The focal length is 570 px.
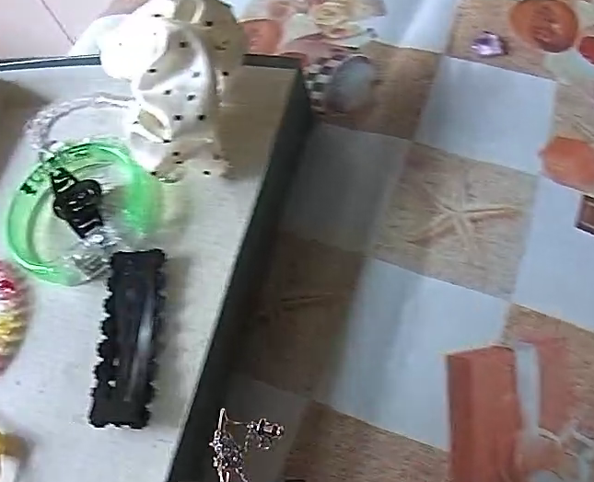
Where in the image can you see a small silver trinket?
(238,458)

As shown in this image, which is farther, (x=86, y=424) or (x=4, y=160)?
(x=4, y=160)

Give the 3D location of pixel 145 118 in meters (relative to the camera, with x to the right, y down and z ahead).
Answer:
(-0.060, -0.052, 0.222)

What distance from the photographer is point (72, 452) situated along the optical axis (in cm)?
21.7

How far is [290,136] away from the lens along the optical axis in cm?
25.7

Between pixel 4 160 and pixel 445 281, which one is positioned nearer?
pixel 445 281

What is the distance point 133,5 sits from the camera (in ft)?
1.19

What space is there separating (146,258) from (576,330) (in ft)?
0.61

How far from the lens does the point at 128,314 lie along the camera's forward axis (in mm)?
237

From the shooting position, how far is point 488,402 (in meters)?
0.20

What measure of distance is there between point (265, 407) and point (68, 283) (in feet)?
0.37

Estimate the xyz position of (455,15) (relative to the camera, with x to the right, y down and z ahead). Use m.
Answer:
(0.094, -0.137, 0.310)

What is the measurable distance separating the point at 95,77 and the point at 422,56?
0.591ft

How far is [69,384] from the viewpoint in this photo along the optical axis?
0.23 metres

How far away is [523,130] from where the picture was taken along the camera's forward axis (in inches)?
10.31

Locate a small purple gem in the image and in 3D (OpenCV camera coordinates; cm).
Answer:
(492, 44), at (10.9, -11.3, 29.2)

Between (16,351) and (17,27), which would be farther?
(17,27)

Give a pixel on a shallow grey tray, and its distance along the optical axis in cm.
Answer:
[271, 191], 23.9 cm

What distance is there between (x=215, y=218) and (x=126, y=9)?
20.1cm

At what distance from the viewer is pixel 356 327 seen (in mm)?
229
